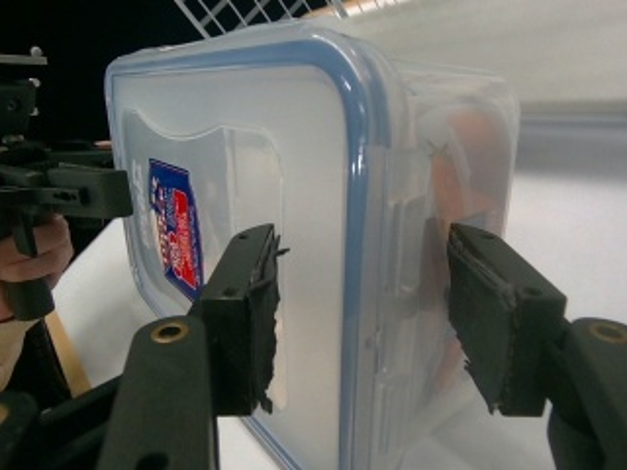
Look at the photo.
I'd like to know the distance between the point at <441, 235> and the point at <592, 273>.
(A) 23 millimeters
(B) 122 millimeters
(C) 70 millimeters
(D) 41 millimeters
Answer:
B
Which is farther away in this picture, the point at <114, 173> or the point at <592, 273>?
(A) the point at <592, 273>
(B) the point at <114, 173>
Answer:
B
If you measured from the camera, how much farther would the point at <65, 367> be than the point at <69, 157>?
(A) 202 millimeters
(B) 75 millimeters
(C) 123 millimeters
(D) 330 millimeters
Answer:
C
